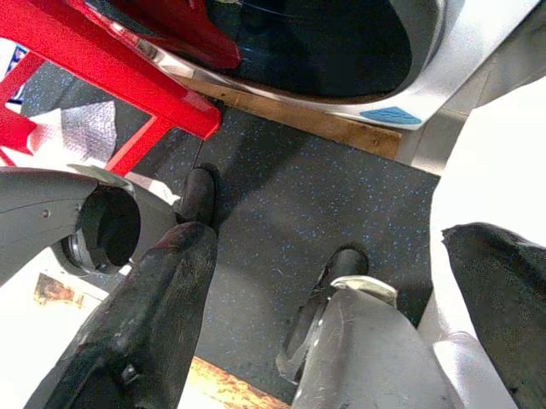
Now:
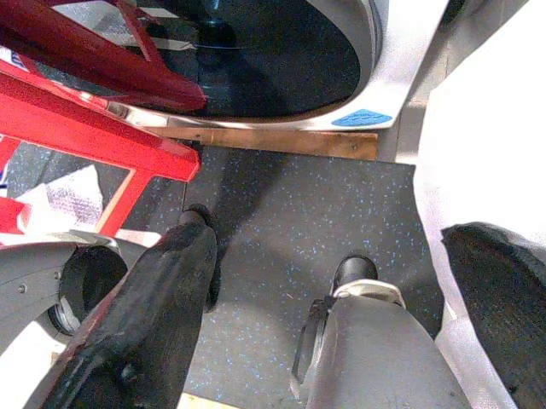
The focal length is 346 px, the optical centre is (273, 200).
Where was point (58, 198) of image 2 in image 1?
[72, 126]
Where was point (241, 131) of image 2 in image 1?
[267, 101]
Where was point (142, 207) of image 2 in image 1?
[155, 155]
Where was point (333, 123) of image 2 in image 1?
[361, 113]
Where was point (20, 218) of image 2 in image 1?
[31, 138]
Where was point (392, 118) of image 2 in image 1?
[421, 121]
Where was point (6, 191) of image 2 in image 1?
[20, 107]
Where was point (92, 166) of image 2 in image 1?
[112, 102]
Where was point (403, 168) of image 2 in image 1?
[420, 174]
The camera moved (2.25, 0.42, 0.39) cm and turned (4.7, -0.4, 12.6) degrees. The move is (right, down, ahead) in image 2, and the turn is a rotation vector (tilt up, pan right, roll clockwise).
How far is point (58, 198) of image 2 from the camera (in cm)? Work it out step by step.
In image 1: (72, 126)
Lens distortion: small
Without the rotation = (72, 126) rotated by (-4.7, 0.4, -12.6) degrees = (69, 200)
Disparity in x = 69 - 58 = 11 px
Pixels from centre = 69 - 273 = -204 px
Depth = (focal length * move right - pixels from centre * move ahead) / disparity = (346 * 2.25 - (-204) * 0.39) / 11 = (778.5 - (-79.56)) / 11 = 858.06 / 11 = 78.0 cm
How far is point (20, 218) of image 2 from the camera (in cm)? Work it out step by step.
In image 1: (31, 138)
Lens distortion: small
Without the rotation = (31, 138) rotated by (-4.7, 0.4, -12.6) degrees = (31, 220)
Disparity in x = 31 - 20 = 11 px
Pixels from centre = 31 - 273 = -242 px
Depth = (focal length * move right - pixels from centre * move ahead) / disparity = (346 * 2.25 - (-242) * 0.39) / 11 = (778.5 - (-94.38)) / 11 = 872.88 / 11 = 79.4 cm
